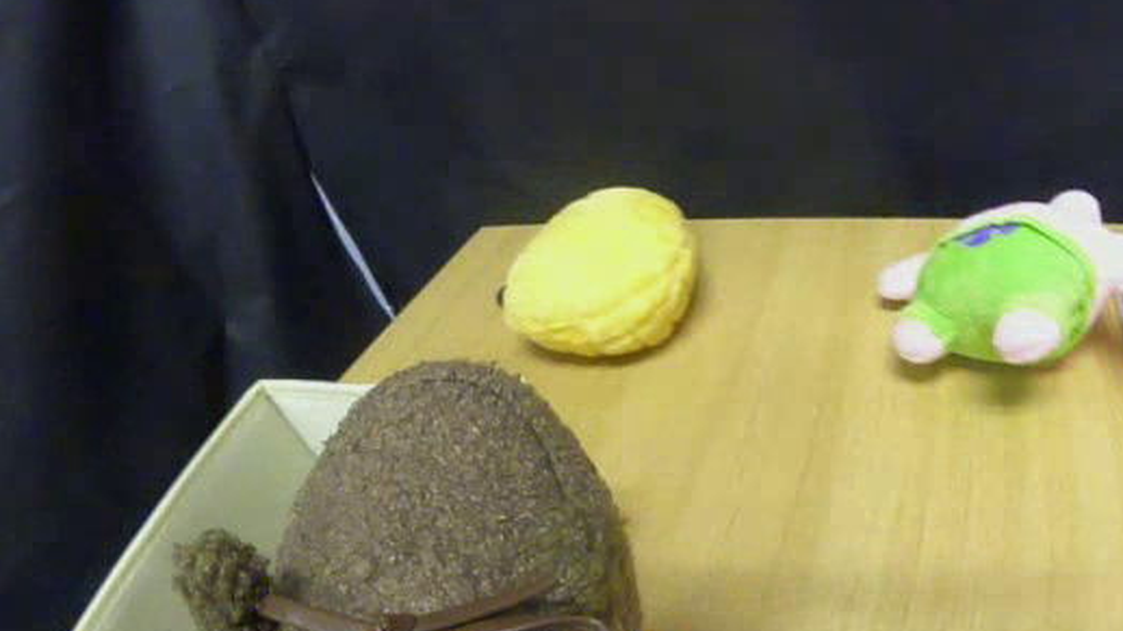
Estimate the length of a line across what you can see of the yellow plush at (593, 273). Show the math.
Physical span ≈ 15.2 cm
Opposite edges: (508, 273), (696, 273)
Apparent span = 696 - 508 = 188 px
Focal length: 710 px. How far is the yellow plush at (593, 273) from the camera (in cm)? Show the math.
Distance = focal length × physical span / apparent span = 710 × 15.2 / 188 = 57.4 cm
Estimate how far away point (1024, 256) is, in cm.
38.7
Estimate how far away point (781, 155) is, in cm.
76.5
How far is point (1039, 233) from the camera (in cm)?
38.6
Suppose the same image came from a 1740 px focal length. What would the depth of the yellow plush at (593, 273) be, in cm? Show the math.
Distance = focal length × physical span / apparent span = 1740 × 15.2 / 188 = 140.7 cm
